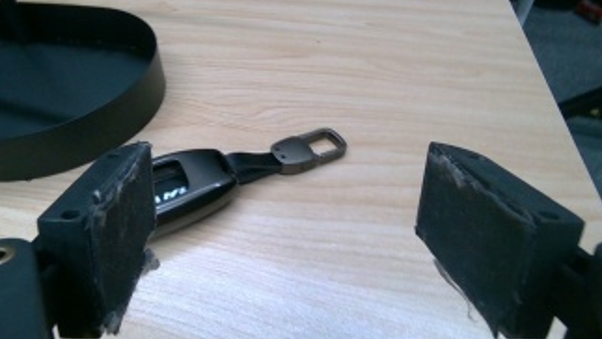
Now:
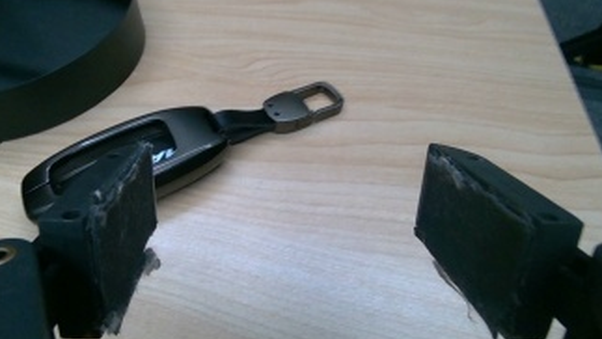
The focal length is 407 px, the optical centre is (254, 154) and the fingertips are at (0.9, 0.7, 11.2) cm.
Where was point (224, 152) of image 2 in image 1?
[232, 191]
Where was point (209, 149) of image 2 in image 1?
[219, 188]
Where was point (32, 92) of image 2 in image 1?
[60, 134]
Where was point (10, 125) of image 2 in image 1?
[39, 164]
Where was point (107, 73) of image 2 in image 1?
[129, 119]
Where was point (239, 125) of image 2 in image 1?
[248, 166]
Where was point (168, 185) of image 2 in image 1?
[180, 219]
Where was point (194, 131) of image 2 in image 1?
[206, 170]
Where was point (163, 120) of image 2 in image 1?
[178, 160]
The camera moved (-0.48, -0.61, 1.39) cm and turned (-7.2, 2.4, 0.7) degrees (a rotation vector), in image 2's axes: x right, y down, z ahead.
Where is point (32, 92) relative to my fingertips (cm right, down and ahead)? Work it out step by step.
In image 1: (60, 134)
Lens distortion: small
With the camera's turn undone = (60, 134) rotated by (7.2, -2.4, -0.7) degrees = (35, 84)
Disparity in y = 84 - 92 = -8 px, too small to triangulate
Depth by eye ~ 18.8 cm
Right of the camera = (x - centre x) * depth / focal length = (32 - 254) * 18.8 / 407 = -10.3 cm
Down from the camera = (y - centre y) * depth / focal length = (92 - 154) * 18.8 / 407 = -2.9 cm
Offset = (right, down, depth) - fingertips = (-10.3, -2.9, 18.8) - (0.9, 0.7, 11.2) = (-11.2, -3.6, 7.6) cm
Between the fingers? no
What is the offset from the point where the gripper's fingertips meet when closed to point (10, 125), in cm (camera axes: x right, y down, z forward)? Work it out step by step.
In image 1: (39, 164)
Lens distortion: small
With the camera's turn undone = (39, 164) rotated by (7.2, -2.4, -0.7) degrees = (15, 115)
Disparity in y = 115 - 125 = -10 px
Pixels from centre = 115 - 154 = -39 px
Depth = (focal length * move down - pixels from centre * move ahead) / disparity = (407 * (-0.61) - (-39) * 1.39) / (-10) = (-248.27 - (-54.21)) / (-10) = -194.06 / (-10) = 19.4 cm
Right of the camera ~ -11.8 cm
Down from the camera ~ -1.4 cm
Offset = (right, down, depth) - fingertips = (-11.8, -1.4, 19.4) - (0.9, 0.7, 11.2) = (-12.7, -2.1, 8.2) cm
Between the fingers? no
